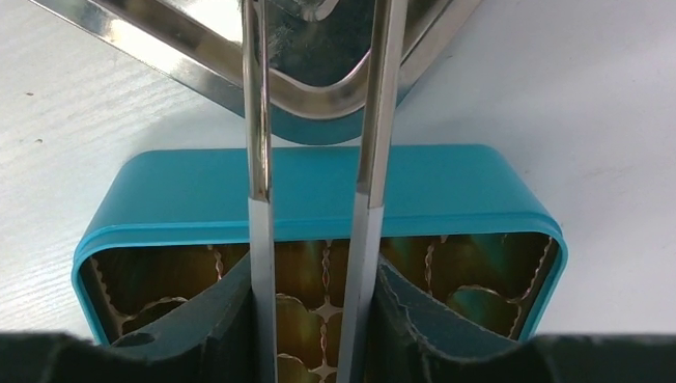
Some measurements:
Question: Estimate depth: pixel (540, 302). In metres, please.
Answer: ~0.184 meters

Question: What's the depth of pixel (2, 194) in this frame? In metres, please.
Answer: ~0.194 meters

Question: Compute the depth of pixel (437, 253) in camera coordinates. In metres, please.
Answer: ~0.189 meters

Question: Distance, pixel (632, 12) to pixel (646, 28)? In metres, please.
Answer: ~0.010 meters

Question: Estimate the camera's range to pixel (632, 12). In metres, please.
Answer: ~0.180 meters

